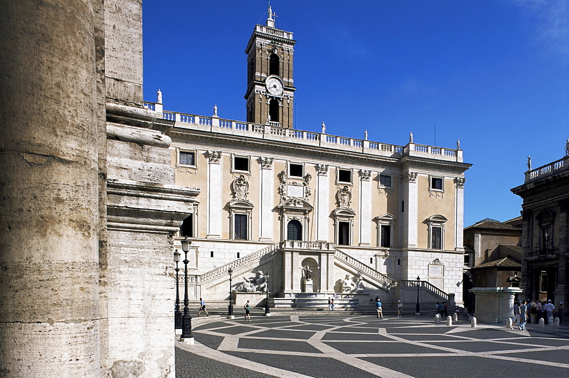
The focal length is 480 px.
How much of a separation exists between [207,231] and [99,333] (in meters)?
37.3

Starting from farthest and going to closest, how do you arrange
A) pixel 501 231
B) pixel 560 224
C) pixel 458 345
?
pixel 501 231 > pixel 560 224 > pixel 458 345

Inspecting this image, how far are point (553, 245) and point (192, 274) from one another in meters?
29.6

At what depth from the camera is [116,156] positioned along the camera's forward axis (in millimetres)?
4477

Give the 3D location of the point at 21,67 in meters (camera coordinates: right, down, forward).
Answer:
(-1.65, -0.76, 3.02)

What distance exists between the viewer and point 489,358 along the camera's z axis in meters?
15.2

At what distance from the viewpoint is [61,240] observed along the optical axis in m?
3.06

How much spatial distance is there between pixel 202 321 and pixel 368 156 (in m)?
25.3

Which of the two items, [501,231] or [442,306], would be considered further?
[501,231]

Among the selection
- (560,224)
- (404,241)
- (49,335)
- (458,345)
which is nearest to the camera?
(49,335)

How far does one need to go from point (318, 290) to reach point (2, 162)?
125ft

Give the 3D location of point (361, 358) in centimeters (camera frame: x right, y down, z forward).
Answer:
(232, 517, 1466)

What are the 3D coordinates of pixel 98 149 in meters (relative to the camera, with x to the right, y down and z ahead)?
(-1.48, -0.32, 3.84)

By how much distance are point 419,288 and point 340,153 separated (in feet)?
46.4

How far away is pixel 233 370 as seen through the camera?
12469mm

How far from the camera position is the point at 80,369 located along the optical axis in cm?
314

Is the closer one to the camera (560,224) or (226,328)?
(226,328)

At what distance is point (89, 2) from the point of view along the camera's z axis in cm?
342

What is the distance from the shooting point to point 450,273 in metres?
47.7

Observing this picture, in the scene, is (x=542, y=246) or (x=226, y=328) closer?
(x=226, y=328)

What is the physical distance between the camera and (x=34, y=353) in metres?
2.95

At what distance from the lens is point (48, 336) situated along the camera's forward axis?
299 centimetres

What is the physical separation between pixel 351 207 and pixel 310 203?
13.7 feet
